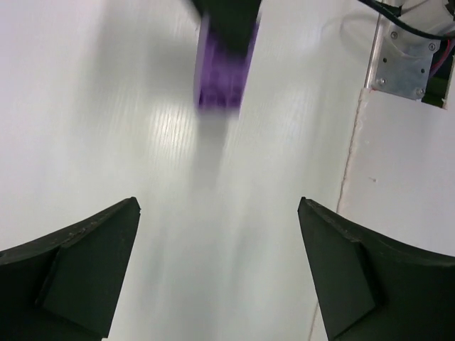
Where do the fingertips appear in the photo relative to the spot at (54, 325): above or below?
above

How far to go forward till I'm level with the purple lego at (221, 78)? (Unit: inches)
2.7 inches

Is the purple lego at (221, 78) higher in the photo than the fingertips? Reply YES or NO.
YES

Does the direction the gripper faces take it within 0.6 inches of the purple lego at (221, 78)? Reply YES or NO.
NO

